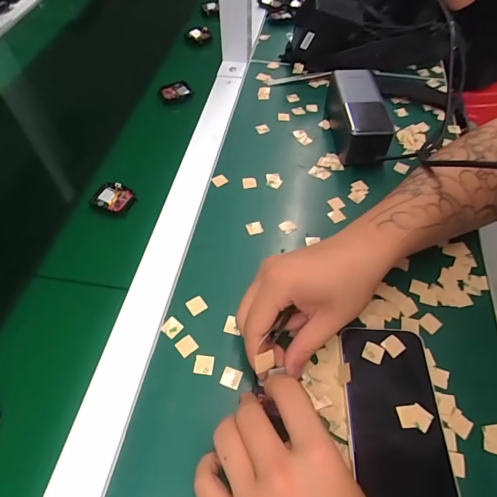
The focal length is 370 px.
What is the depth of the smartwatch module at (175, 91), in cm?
53.8
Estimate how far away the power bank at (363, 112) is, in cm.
47.0
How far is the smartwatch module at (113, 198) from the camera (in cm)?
41.8
